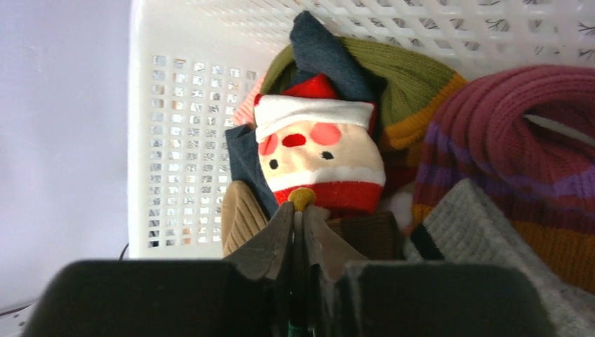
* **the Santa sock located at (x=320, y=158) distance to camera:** 0.16 m
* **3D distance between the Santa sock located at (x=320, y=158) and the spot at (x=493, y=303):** 0.13 m
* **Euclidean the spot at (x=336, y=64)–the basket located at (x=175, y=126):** 0.16 m
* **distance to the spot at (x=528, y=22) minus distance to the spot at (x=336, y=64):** -0.06 m
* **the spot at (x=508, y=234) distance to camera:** 0.10 m
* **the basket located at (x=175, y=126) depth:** 0.24 m
